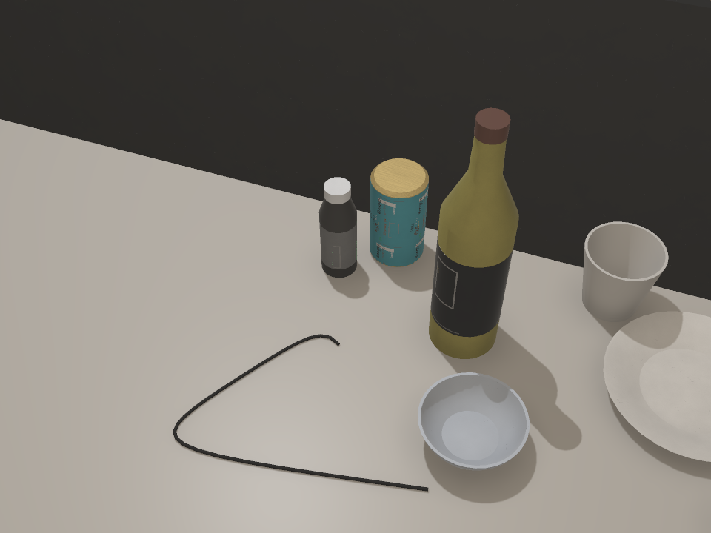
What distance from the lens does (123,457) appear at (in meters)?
0.85

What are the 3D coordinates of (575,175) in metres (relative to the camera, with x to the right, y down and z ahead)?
(0.358, -0.149, 1.380)

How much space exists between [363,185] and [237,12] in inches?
15.02

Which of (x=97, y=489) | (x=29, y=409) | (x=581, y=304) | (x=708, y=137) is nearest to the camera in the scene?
(x=97, y=489)

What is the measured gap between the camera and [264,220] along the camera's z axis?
3.547ft

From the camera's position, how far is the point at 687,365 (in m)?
0.92

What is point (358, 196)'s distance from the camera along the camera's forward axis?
159.4 centimetres

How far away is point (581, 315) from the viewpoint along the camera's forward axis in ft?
3.20

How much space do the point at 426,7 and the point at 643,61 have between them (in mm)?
322

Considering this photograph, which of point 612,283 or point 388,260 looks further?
point 388,260

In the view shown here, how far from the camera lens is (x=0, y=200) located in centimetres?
110.8

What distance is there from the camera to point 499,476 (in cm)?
83.8

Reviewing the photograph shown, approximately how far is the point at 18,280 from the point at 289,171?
27.12 inches

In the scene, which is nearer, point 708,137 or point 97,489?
point 97,489

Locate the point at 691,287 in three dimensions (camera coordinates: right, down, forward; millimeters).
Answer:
(579, 36, 1463)

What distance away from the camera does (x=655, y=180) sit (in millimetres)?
1333

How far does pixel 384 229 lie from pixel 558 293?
0.22m
